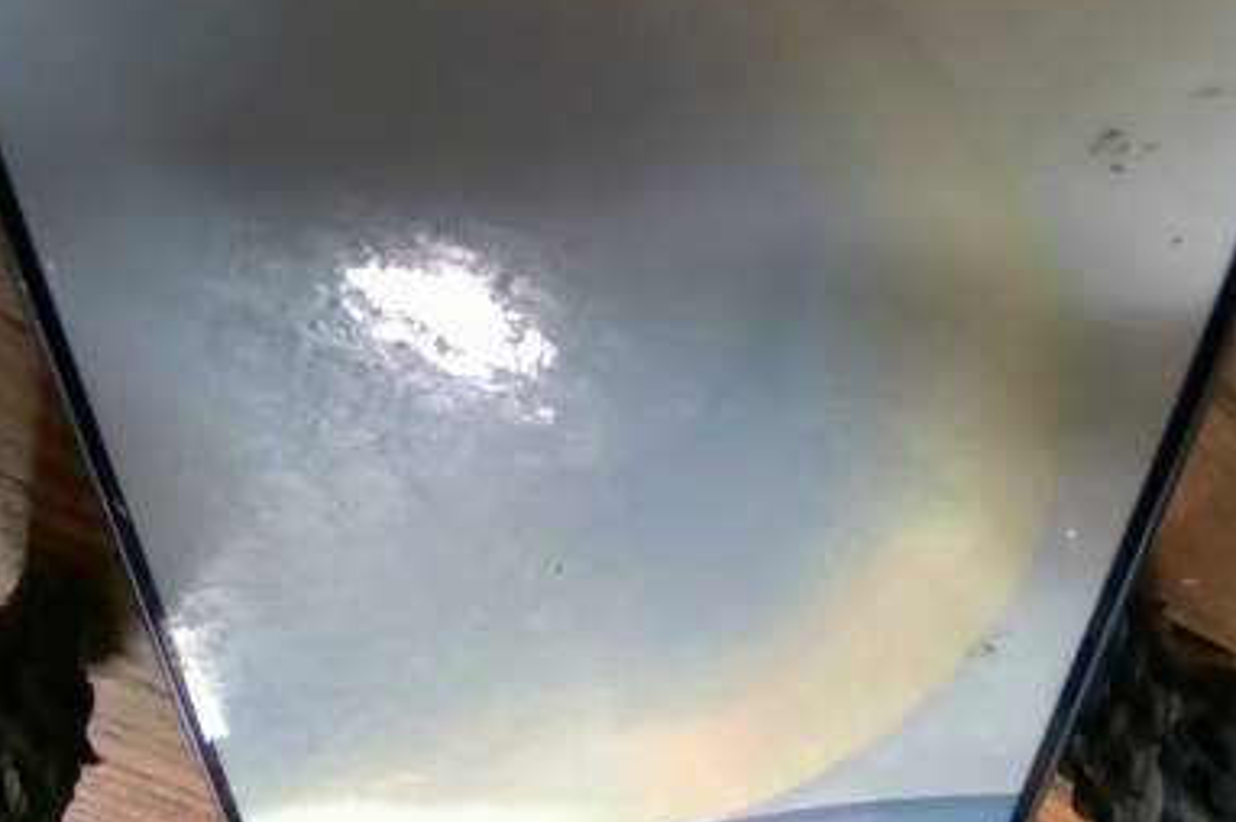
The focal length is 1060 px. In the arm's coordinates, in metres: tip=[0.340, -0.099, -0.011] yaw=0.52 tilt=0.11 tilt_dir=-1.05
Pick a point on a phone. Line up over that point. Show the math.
Phone: pixel (645, 88)
Where the gripper would land: (584, 655)
Error right in the picture ≈ 0.004 m
Error up in the picture ≈ 0.054 m
Picture right, in the arm's axes = (cos(yaw), sin(yaw)) = (cos(0.52), sin(0.52)) = (0.868, 0.497)
Picture up, in the arm's axes = (-sin(yaw), cos(yaw)) = (-0.497, 0.868)
Move = error right × picture right + error up × picture up = 0.004 × (0.868, 0.497) + 0.054 × (-0.497, 0.868) = (-0.023, 0.049) m
Target = tip + move = (0.340, -0.099) + (-0.023, 0.049) = (0.317, -0.050) m
Distance to move = √((-0.023)² + 0.049²) = 0.054 m
Already lined up (within 0.02 m)? 0.054 ≥ 0.02, so no
